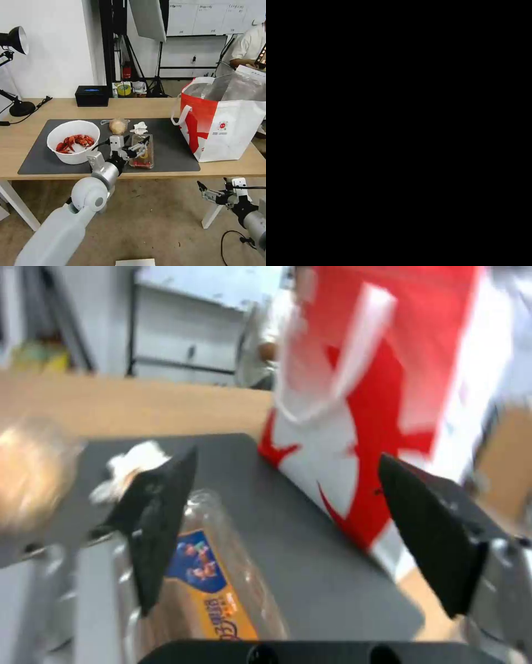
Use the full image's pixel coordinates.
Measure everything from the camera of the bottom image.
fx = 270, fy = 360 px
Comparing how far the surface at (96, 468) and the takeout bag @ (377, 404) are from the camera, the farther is the surface at (96, 468).
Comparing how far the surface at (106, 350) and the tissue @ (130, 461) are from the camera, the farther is the surface at (106, 350).
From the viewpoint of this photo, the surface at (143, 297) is 247.6 cm away.
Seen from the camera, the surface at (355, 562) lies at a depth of 31.5 cm.
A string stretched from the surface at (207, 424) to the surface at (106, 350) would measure 241.4 cm.
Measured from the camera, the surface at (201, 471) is 40.4 cm away.
